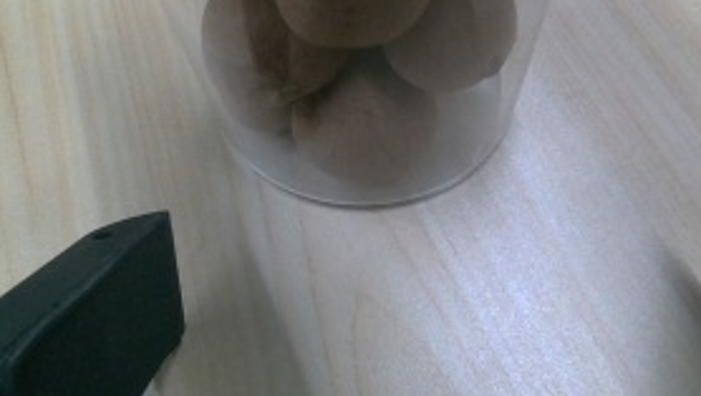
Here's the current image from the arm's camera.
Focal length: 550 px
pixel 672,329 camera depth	10.6 centimeters
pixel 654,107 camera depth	13.3 centimeters
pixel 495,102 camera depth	10.8 centimeters
